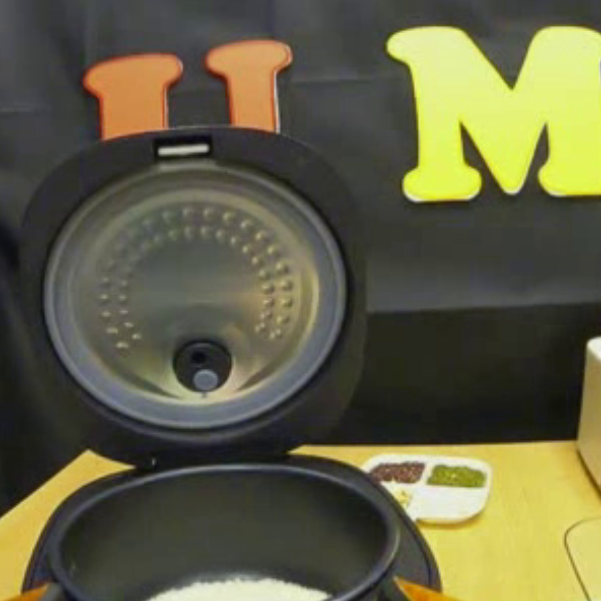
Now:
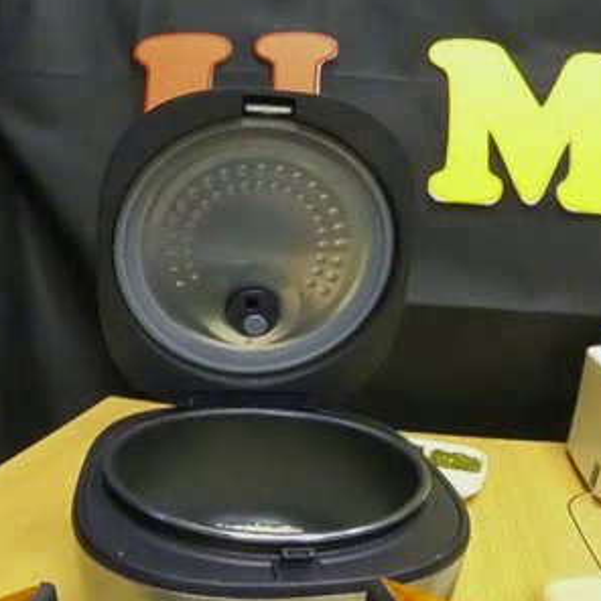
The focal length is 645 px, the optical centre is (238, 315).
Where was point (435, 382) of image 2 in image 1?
[435, 386]
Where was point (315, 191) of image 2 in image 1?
[250, 231]
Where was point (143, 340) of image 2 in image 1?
[91, 405]
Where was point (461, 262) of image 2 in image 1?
[446, 263]
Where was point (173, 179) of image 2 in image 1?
[97, 235]
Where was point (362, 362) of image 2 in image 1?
[333, 397]
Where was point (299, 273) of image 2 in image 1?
[247, 319]
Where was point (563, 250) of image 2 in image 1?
[551, 237]
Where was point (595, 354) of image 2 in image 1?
[596, 347]
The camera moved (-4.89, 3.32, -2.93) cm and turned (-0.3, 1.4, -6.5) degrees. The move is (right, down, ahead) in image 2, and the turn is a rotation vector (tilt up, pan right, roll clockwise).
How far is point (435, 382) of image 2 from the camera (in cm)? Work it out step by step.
In image 1: (435, 386)
Lens distortion: too large to triangulate
Depth by eye ~ 93.0 cm
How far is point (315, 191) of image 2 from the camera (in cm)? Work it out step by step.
In image 1: (250, 231)
Lens distortion: too large to triangulate
Depth by eye ~ 42.2 cm
